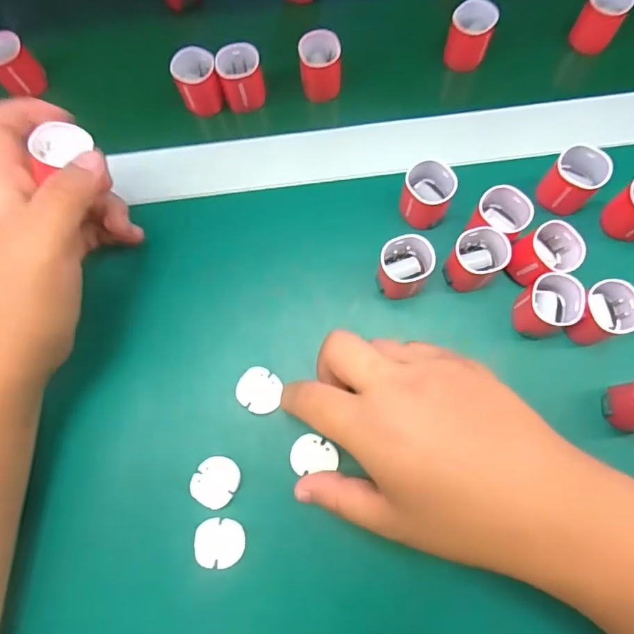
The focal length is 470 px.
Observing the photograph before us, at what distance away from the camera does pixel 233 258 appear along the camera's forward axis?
31.8cm

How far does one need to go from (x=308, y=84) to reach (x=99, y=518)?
321 mm

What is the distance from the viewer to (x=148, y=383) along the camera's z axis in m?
0.297

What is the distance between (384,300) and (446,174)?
0.086 metres

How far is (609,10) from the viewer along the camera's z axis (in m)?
0.333

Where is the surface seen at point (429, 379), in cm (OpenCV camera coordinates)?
(5.3, 3.0, 22.4)

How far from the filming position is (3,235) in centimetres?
22.1

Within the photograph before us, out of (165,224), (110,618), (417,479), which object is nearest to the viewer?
(417,479)

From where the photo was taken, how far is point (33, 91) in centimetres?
36.3

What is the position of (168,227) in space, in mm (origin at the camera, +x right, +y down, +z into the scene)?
(-99, -60, 316)

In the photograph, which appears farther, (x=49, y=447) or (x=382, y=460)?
(x=49, y=447)

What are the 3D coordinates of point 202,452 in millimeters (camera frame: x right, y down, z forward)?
(-70, 83, 292)

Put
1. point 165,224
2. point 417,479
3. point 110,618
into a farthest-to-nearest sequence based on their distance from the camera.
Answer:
1. point 165,224
2. point 110,618
3. point 417,479

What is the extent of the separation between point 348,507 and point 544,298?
0.536 feet

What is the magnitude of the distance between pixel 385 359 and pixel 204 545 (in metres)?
0.148

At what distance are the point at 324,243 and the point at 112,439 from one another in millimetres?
182

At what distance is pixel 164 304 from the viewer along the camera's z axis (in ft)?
1.006

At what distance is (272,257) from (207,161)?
83 mm

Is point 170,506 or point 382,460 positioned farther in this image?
point 170,506

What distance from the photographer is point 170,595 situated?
276 mm

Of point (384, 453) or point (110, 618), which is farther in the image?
point (110, 618)

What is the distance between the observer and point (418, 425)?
21.0 cm

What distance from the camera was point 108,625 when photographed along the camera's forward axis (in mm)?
265
